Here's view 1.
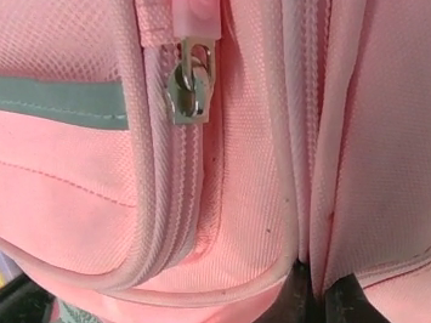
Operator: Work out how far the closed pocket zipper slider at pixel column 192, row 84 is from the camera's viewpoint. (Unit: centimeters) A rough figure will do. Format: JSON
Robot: {"estimate_cm": 11}
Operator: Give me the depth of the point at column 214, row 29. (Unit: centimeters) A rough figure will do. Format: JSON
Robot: {"estimate_cm": 11}
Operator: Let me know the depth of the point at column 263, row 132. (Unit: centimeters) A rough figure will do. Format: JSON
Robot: {"estimate_cm": 11}
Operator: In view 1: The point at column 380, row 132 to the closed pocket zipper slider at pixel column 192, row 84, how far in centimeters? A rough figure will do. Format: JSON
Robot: {"estimate_cm": 4}
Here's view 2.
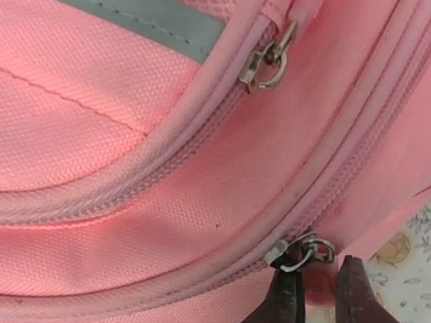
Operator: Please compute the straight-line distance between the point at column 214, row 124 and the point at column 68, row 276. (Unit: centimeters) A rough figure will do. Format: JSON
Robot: {"estimate_cm": 5}
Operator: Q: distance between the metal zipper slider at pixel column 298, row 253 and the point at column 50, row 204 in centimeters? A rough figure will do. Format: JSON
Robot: {"estimate_cm": 5}
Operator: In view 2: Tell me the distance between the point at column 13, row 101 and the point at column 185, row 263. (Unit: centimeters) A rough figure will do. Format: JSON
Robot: {"estimate_cm": 5}
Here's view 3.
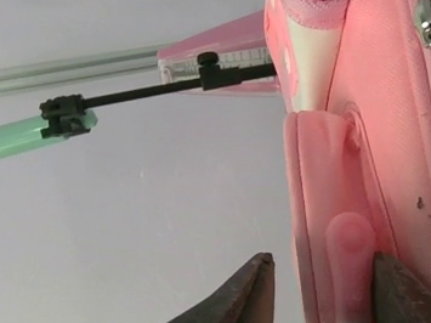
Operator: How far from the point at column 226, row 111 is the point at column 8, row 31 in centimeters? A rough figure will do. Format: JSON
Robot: {"estimate_cm": 33}
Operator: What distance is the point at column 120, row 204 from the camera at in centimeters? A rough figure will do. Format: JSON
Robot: {"estimate_cm": 86}
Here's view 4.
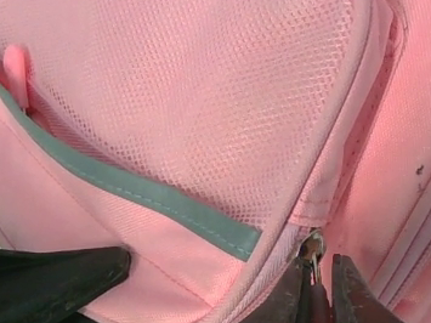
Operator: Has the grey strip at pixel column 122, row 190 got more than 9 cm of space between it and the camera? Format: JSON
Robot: {"estimate": true}
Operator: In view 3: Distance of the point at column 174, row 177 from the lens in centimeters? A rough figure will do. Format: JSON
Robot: {"estimate_cm": 87}
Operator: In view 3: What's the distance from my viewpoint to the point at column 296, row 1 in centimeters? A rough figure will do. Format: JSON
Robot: {"estimate_cm": 18}
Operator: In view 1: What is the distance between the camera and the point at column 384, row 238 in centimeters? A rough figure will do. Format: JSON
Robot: {"estimate_cm": 12}
